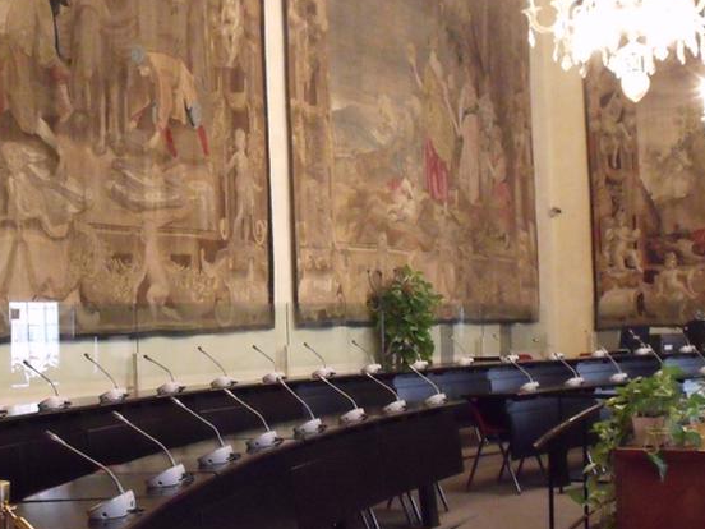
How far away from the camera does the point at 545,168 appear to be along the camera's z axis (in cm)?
2017

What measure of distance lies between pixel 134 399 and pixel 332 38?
6626mm

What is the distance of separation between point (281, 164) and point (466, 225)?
200 inches

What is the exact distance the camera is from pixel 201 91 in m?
10.9

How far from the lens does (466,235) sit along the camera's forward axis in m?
16.6

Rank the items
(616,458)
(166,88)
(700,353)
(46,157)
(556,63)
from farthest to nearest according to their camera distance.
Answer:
(556,63) → (700,353) → (166,88) → (46,157) → (616,458)

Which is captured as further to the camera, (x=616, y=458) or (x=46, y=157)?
(x=46, y=157)

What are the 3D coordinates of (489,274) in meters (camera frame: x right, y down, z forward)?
(2.14, 0.15, 17.36)

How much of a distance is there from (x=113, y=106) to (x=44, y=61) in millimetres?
911

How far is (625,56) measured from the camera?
8.16 meters

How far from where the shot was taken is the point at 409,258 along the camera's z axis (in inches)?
582

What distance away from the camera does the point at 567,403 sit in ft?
34.1

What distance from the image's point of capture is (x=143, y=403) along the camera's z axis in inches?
325

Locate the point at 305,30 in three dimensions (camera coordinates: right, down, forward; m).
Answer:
(-0.55, -2.73, 12.84)

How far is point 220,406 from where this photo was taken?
9176 millimetres

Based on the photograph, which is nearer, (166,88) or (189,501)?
(189,501)

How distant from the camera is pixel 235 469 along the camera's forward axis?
528cm

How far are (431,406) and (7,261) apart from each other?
347 centimetres

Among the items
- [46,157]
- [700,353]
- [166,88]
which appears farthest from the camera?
[700,353]

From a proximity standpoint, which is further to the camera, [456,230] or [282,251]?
[456,230]

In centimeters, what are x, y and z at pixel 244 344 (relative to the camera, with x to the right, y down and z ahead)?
(-111, 82, 1124)

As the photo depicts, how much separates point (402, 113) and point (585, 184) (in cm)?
599

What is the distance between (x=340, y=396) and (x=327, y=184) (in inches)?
133
